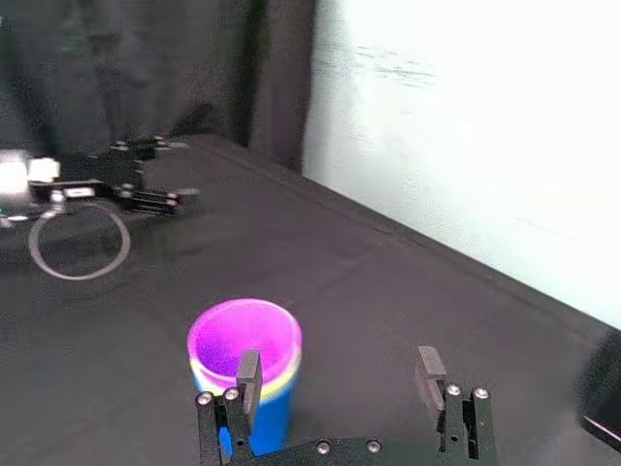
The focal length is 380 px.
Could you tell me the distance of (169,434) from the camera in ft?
0.924

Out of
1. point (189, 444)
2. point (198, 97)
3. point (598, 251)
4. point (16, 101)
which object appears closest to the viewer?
point (189, 444)

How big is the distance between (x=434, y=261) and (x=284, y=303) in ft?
0.668

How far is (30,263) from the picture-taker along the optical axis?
0.448 meters

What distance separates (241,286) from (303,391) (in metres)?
0.152

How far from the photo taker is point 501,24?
619 mm

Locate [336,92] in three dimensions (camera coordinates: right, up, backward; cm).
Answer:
(5.4, 36.2, -94.2)

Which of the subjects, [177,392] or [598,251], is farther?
[598,251]

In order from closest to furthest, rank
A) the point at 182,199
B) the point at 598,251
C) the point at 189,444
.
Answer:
the point at 189,444
the point at 182,199
the point at 598,251

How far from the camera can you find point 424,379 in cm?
16.3

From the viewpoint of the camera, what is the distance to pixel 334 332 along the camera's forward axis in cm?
37.7

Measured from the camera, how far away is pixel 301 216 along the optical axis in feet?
1.880

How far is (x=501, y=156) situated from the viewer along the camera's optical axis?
2.251 ft

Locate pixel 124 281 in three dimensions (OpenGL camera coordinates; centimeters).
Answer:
(-21.3, -4.7, -42.8)

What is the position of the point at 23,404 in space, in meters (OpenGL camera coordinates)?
(-0.228, -0.130, -0.297)

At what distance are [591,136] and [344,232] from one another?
40.6cm

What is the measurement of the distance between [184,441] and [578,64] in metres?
0.690

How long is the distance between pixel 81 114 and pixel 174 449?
0.717 metres

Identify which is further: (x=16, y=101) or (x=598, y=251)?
(x=16, y=101)

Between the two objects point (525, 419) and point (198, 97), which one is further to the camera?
point (198, 97)

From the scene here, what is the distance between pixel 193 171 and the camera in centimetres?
70.0

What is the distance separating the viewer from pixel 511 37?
612mm

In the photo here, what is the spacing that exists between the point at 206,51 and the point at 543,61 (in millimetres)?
636
